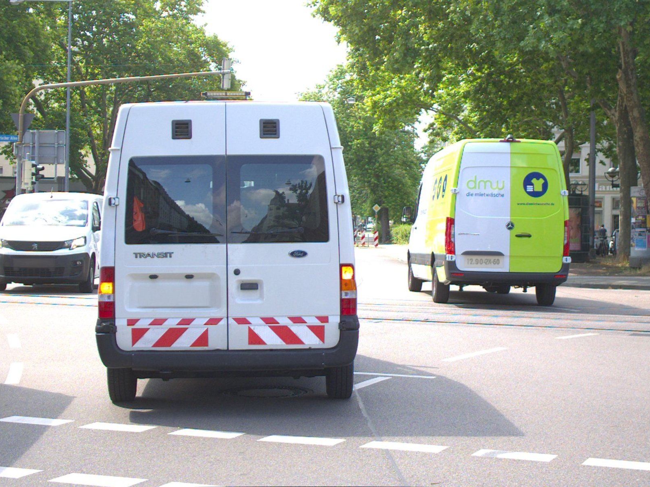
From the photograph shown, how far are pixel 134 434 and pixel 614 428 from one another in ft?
11.0

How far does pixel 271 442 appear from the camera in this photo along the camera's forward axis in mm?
9136

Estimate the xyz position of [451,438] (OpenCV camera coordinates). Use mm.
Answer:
(848, 1295, 9332)

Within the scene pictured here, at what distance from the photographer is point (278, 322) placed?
10.0 m

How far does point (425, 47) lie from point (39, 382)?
28901mm

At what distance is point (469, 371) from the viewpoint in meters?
13.0

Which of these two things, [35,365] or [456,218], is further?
[456,218]

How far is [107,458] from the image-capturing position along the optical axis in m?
8.96

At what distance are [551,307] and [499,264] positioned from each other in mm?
1570

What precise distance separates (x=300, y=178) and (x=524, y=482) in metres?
5.31

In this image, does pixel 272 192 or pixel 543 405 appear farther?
pixel 272 192

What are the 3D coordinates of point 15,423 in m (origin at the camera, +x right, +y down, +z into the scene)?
(-2.21, 1.27, 9.90)

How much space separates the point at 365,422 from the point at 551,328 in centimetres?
839

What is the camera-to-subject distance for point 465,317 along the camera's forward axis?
19.3 meters

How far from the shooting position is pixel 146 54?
7966cm

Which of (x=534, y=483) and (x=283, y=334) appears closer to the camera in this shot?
(x=534, y=483)

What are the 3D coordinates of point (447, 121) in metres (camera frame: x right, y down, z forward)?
(6.03, -5.98, 68.77)

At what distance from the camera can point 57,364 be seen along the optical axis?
13.6 meters

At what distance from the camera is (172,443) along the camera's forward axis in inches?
376

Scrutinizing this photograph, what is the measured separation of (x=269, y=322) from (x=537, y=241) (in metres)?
11.7

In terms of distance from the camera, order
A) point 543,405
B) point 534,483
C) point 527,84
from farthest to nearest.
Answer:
point 527,84
point 543,405
point 534,483

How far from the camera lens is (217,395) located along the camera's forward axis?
34.2ft

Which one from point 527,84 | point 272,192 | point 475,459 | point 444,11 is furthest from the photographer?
point 527,84
